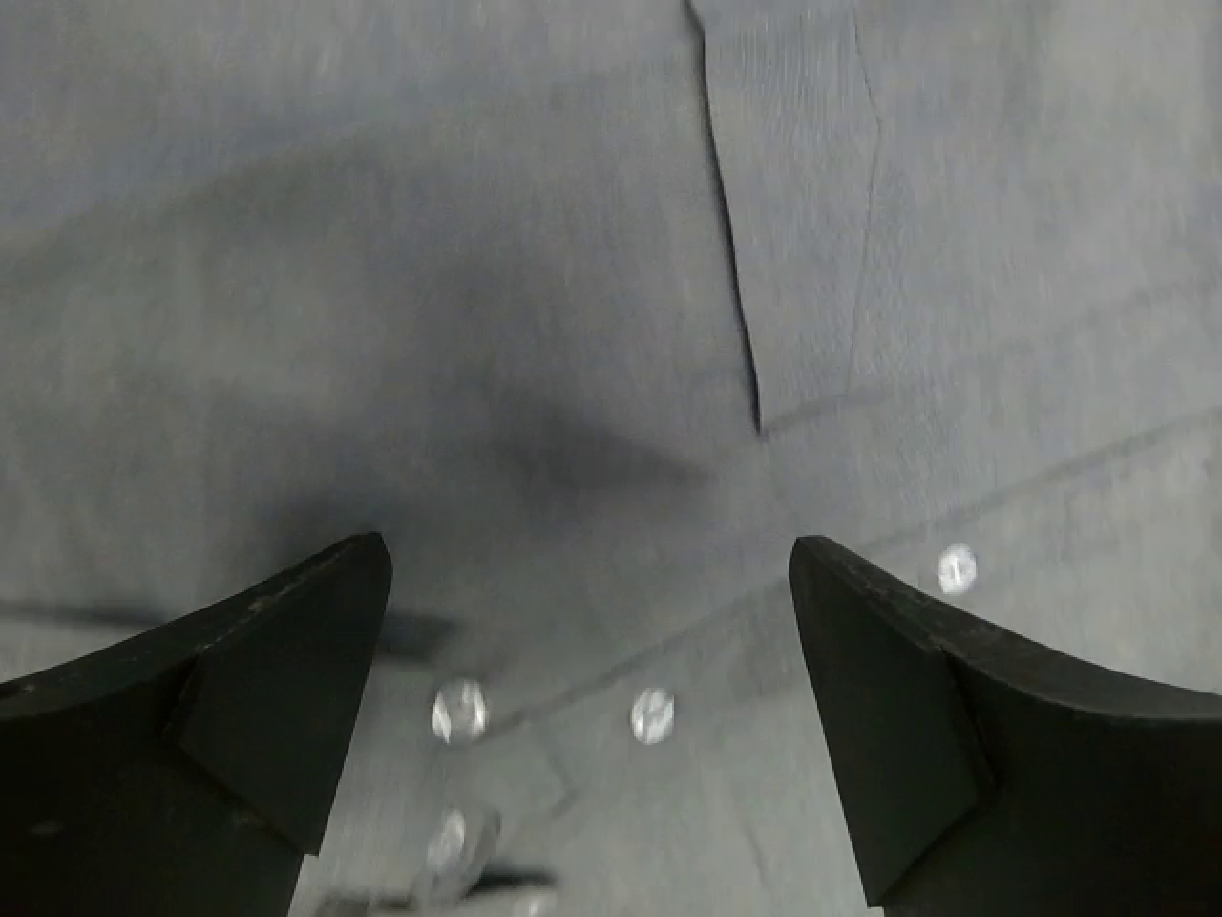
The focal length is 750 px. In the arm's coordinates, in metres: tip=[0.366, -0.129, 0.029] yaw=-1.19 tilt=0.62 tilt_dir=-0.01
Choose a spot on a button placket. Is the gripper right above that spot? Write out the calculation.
Button placket: pixel (652, 717)
Where the gripper would land: (573, 525)
Offset right in the image ≈ 0.020 m
Offset up in the image ≈ -0.055 m
Image right, in the arm's axes = (cos(yaw), sin(yaw)) = (cos(-1.19), sin(-1.19)) = (0.372, -0.928)
Image up, in the arm's axes = (-sin(yaw), cos(yaw)) = (0.928, 0.372)
Move = offset right × image right + offset up × image up = 0.020 × (0.372, -0.928) + (-0.055) × (0.928, 0.372) = (-0.044, -0.039) m
New position = tip + move = (0.366, -0.129) + (-0.044, -0.039) = (0.322, -0.168) m
Distance to move = √((-0.044)² + (-0.039)²) = 0.059 m
Lined up (within 0.02 m)? 0.059 ≥ 0.02, so no
